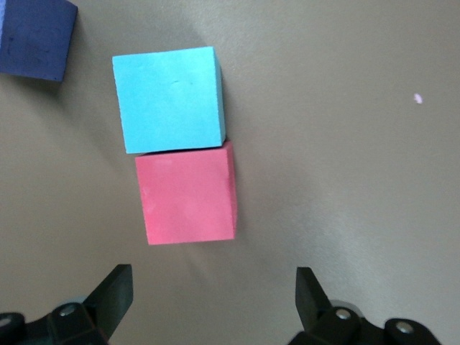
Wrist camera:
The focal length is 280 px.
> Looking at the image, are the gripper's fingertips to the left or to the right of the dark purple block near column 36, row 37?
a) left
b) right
b
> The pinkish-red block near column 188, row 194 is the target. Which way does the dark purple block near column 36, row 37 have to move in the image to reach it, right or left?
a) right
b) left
a
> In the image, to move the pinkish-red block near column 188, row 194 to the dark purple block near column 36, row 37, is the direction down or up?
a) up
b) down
a
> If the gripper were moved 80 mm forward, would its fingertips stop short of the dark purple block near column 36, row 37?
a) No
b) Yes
a
